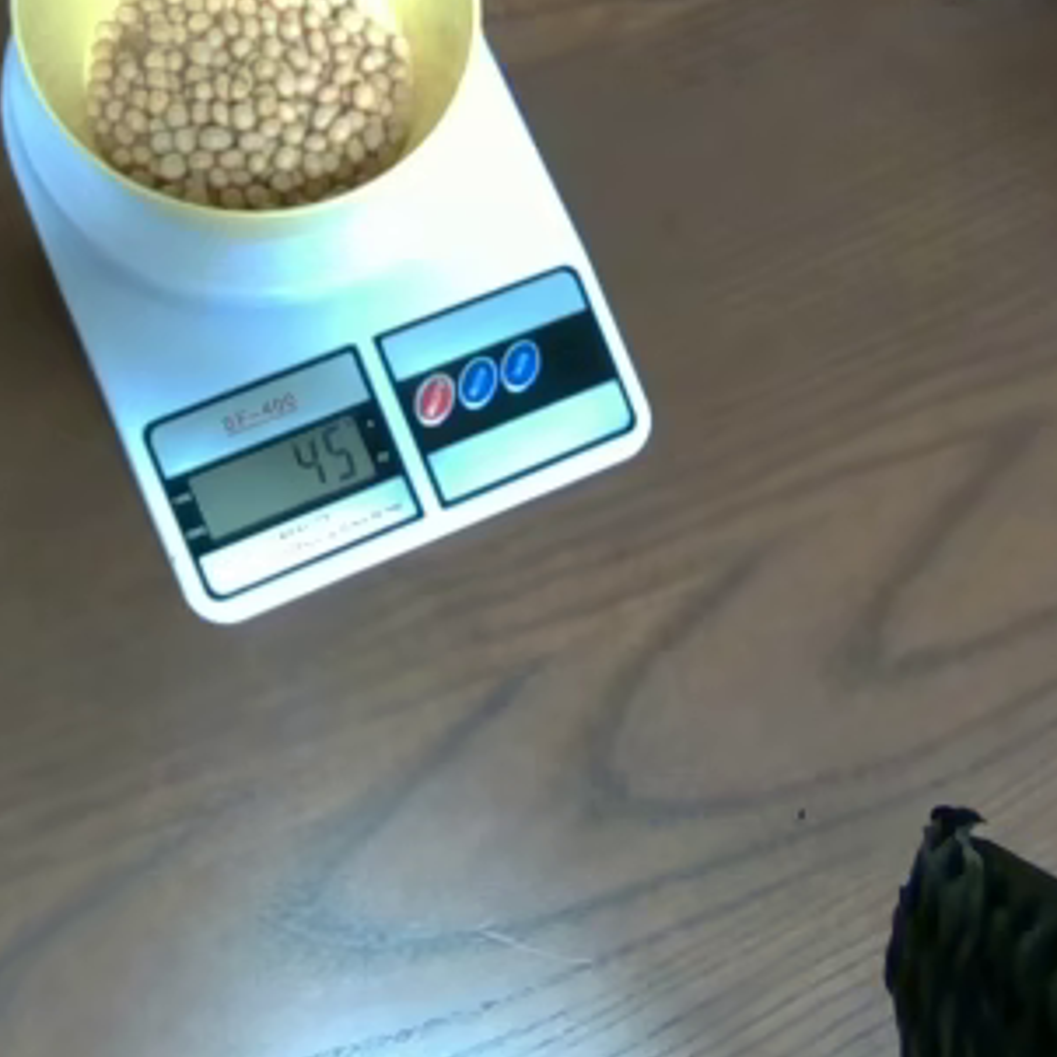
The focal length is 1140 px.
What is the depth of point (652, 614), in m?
0.353
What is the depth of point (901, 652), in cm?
36.0
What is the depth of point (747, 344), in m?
0.374
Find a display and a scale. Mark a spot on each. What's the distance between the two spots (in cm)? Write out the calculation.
Display: pixel (281, 467), depth ≈ 32.9 cm
Scale: pixel (337, 323), depth ≈ 33.5 cm
Gap in the image plane ≈ 4.5 cm
Depth gap = 33.5 − 32.9 = 0.6 cm
Distance = √(gap in the image plane² + depth gap²) = √(4.5² + 0.6²) = 4.5 cm
